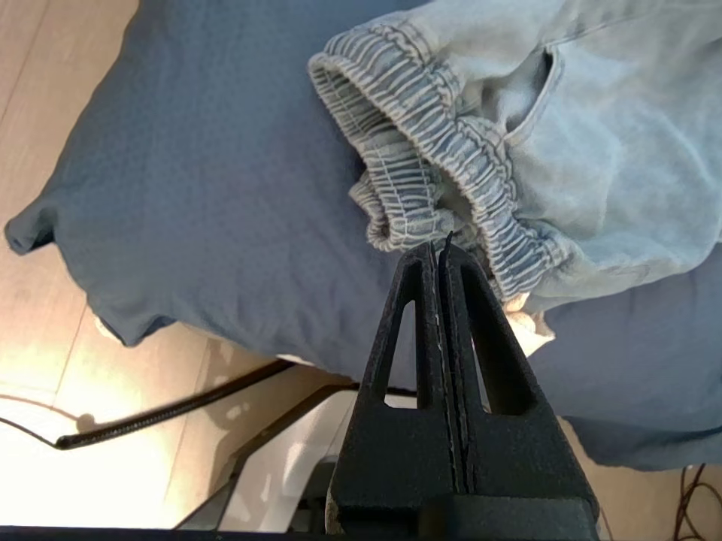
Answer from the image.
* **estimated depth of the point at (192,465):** 85.8 centimeters
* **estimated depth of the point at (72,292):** 83.7 centimeters
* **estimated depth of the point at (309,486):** 66.7 centimeters
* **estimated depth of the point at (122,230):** 34.4 centimeters
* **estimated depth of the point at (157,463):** 84.3 centimeters
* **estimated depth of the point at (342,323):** 39.8 centimeters
